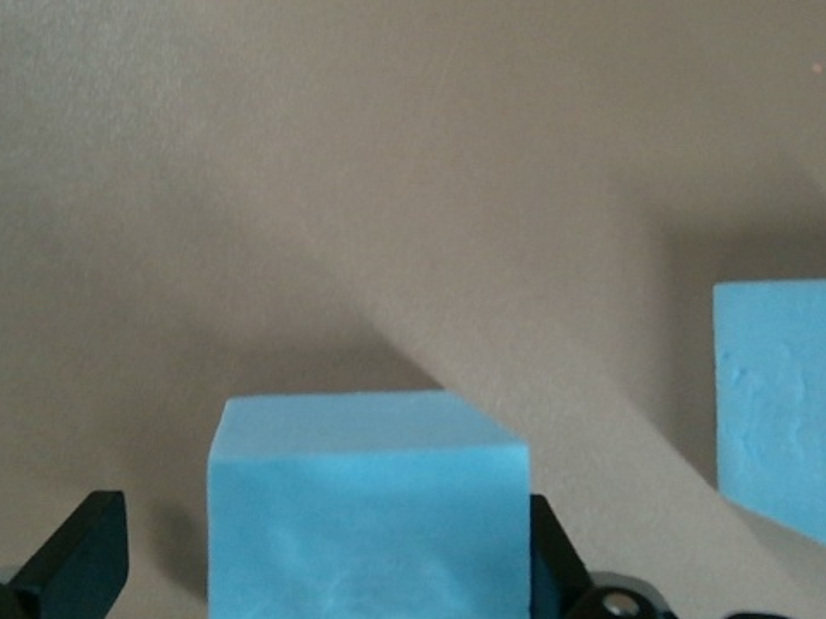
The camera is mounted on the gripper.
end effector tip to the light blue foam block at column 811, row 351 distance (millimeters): 126
